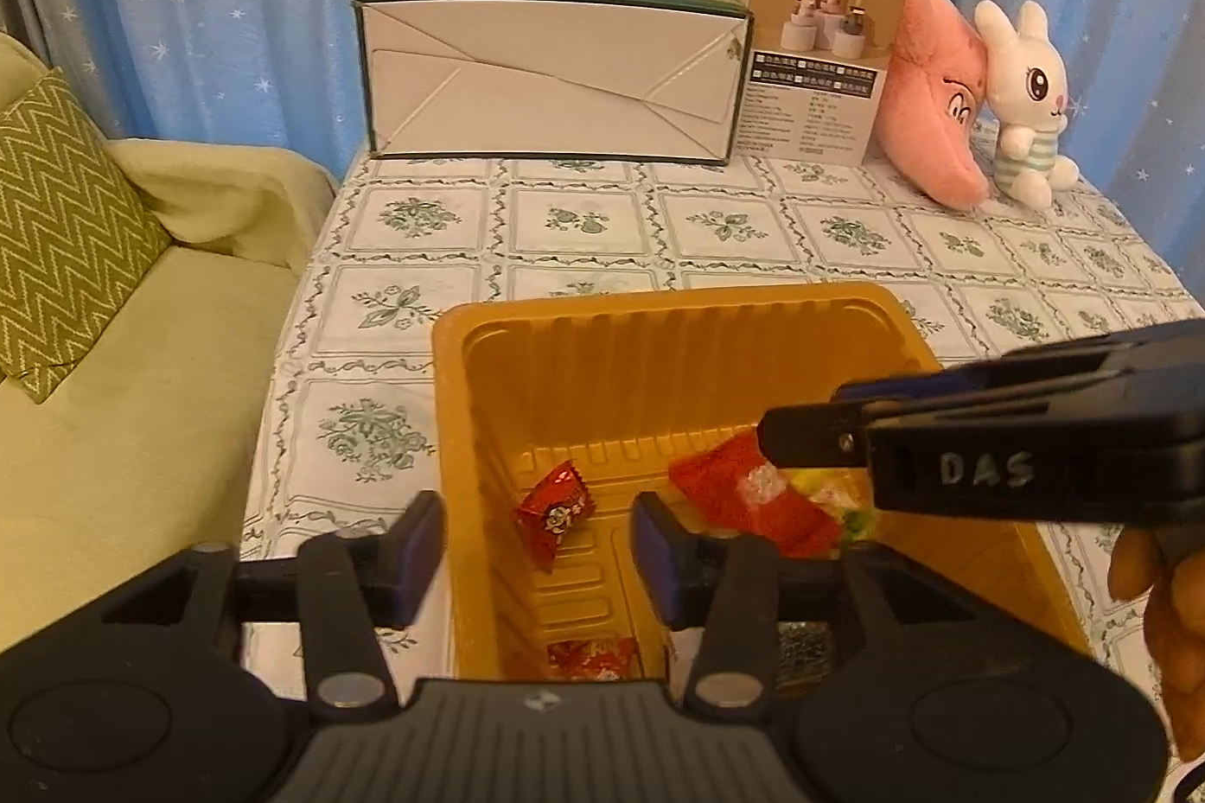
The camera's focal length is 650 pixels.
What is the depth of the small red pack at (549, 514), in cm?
24.4
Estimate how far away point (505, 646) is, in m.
0.16
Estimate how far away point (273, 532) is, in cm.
23.6
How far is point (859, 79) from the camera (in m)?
0.41
